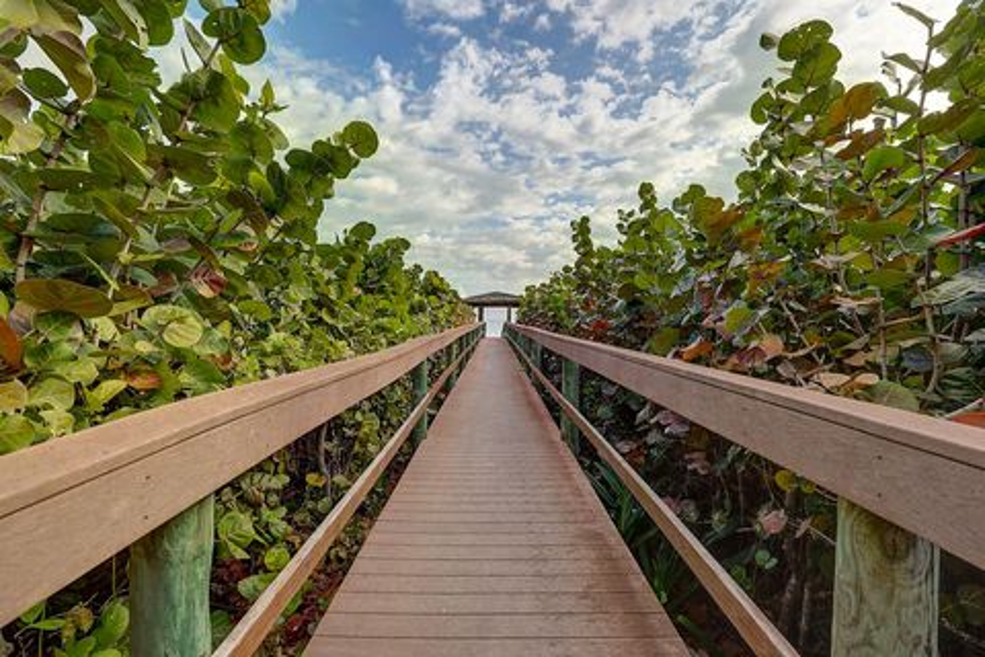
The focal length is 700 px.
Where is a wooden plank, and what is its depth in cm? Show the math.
Position in the image: (499, 625)
Edges: (319, 629), (676, 633)
Size in the image = sqrt((676 - 319)**2 + (633 - 629)**2) = 357 px
Real size ~ 134.6 cm
Distance from the camera = focal length * real size / size in the image = 700 * 134.6 / 357 = 263.9 cm
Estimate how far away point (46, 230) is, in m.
1.700
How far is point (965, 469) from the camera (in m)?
1.215
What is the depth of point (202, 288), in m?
2.107
